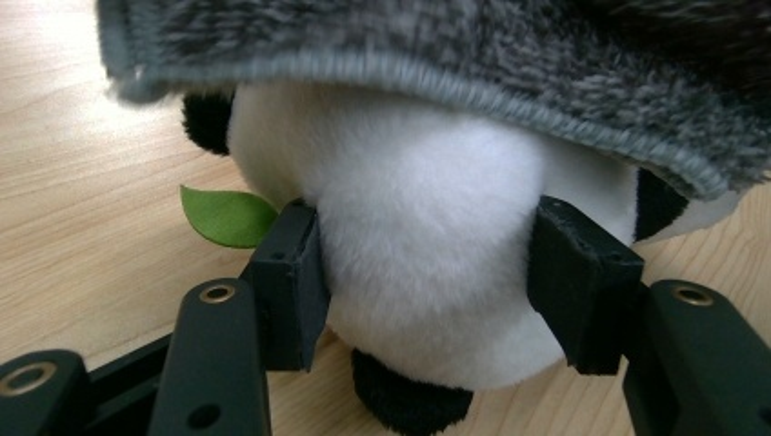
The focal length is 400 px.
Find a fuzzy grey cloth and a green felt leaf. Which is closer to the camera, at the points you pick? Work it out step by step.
Fuzzy grey cloth: at (511, 59), depth: about 8.0 cm
Green felt leaf: at (231, 215), depth: about 15.5 cm
Compare the depths: 8.0 < 15.5
Closer to the camera: fuzzy grey cloth
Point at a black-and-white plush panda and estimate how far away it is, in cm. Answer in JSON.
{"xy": [424, 177], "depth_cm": 7.7}
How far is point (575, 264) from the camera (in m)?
0.07
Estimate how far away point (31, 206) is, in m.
0.14
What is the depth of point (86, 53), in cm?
20.4
